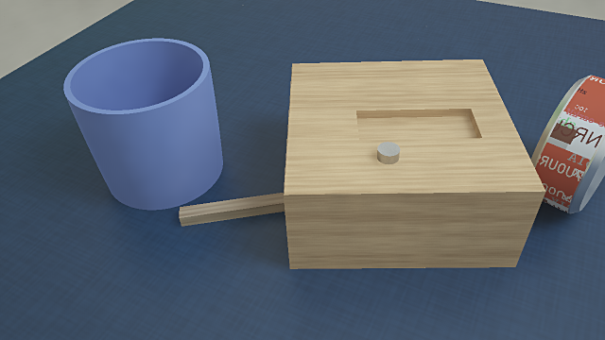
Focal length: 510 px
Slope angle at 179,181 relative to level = 87°
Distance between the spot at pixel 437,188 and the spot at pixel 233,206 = 14 cm
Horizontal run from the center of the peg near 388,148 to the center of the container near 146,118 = 17 cm
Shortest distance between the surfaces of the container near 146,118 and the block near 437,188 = 5 cm
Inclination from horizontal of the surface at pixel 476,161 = 0°
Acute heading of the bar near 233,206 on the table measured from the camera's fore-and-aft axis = 82°
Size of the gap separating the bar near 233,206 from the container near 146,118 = 1 cm
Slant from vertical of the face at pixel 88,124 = 1°
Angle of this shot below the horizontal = 42°
